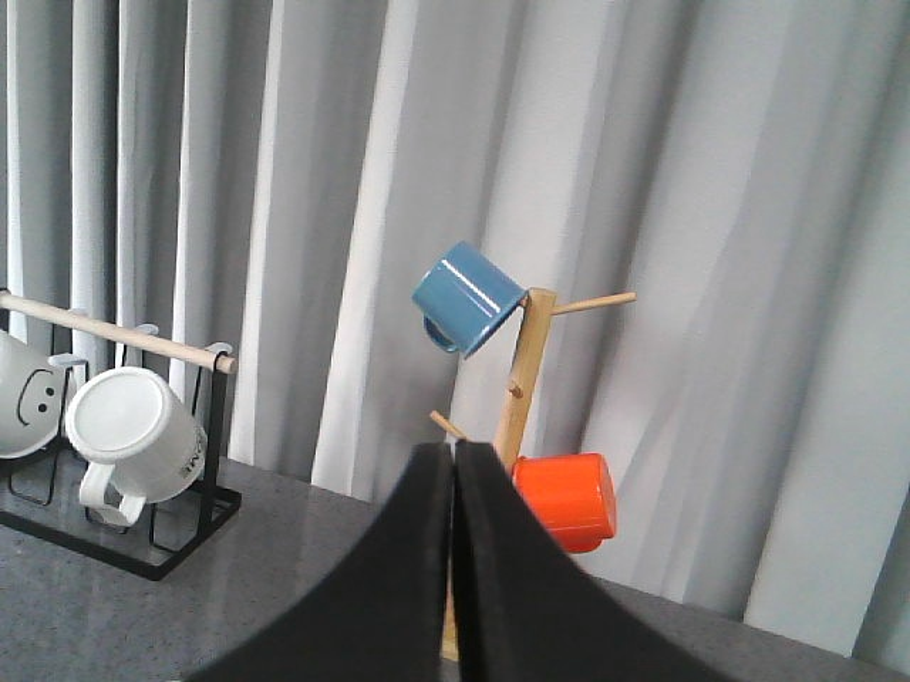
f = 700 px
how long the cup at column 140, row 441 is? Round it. Roughly 12 cm.
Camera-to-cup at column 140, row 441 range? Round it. 51 cm.
